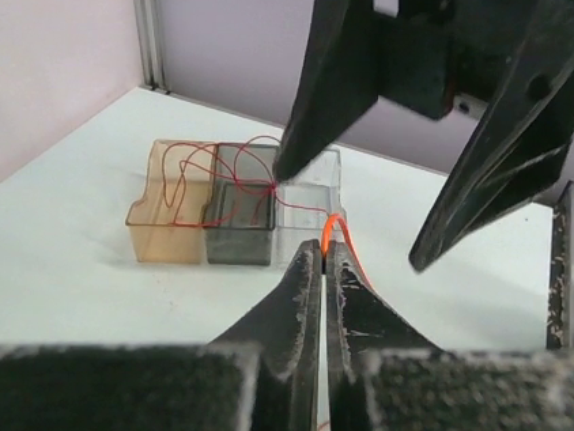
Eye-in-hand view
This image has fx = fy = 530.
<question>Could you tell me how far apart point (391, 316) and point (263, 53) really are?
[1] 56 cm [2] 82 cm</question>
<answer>[2]</answer>
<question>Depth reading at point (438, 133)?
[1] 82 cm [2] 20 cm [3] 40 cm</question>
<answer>[1]</answer>
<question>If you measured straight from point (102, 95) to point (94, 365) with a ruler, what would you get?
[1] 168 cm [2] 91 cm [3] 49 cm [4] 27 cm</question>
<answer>[2]</answer>
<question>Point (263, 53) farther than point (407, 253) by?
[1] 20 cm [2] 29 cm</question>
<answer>[1]</answer>
